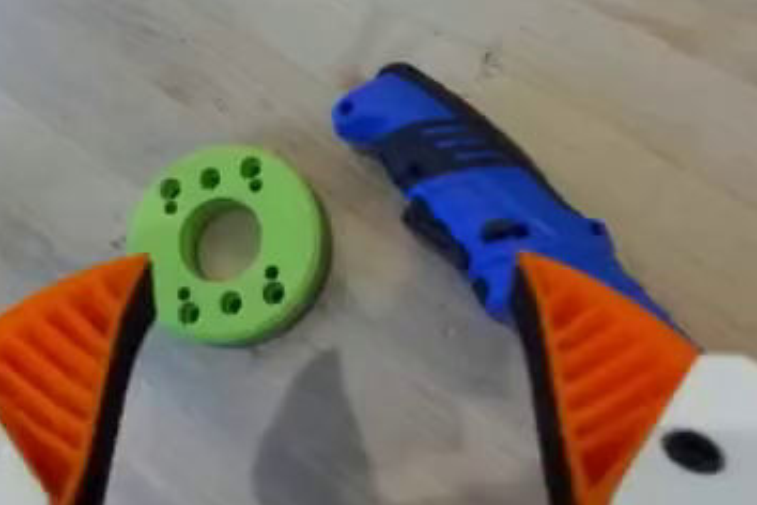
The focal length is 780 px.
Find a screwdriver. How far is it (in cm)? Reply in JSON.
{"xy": [490, 210], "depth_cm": 27.5}
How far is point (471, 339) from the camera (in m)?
0.319
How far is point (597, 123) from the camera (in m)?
0.327
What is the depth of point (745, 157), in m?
0.311
